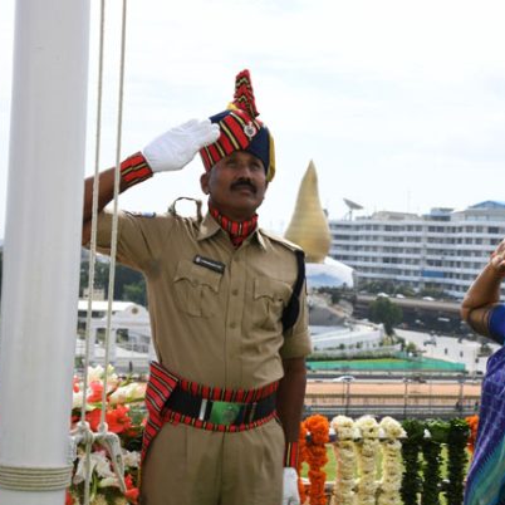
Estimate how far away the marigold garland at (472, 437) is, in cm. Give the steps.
Endpoints: (471, 415), (471, 455)
True span ≈ 14.3 cm
Span in the image = 455 − 415 = 40 px
Focal length ≈ 1050 px
Distance from the camera = focal length × true span / span in the image = 1050 × 14.3 / 40 = 375.4 cm
